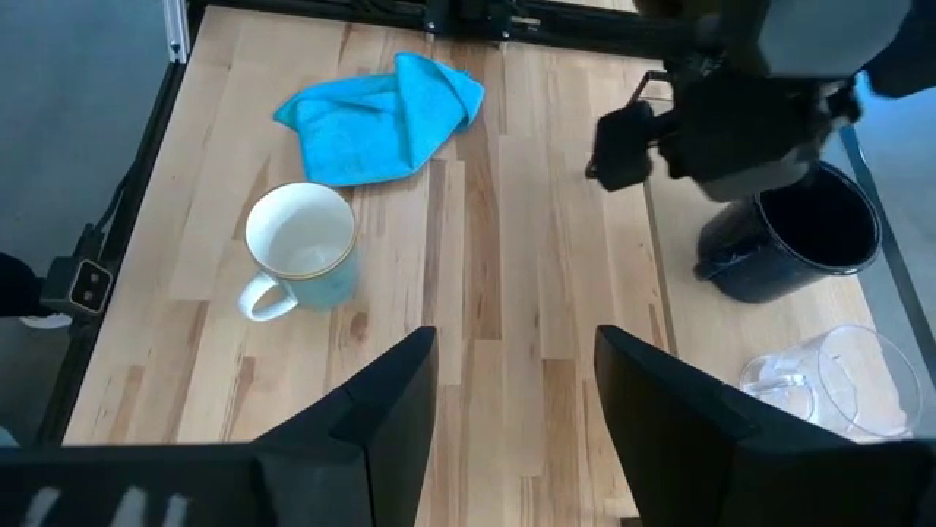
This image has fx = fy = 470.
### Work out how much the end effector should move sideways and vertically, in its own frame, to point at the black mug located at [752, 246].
20.3 centimeters to the right; 6.0 centimeters down

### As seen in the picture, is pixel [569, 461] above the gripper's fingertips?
no

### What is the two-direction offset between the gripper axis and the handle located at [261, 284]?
19.8 centimeters to the left; 10.4 centimeters down

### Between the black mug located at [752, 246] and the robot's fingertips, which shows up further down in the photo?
the robot's fingertips

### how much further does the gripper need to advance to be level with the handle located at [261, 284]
27.9 centimeters

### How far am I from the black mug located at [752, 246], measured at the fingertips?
32.9 centimeters

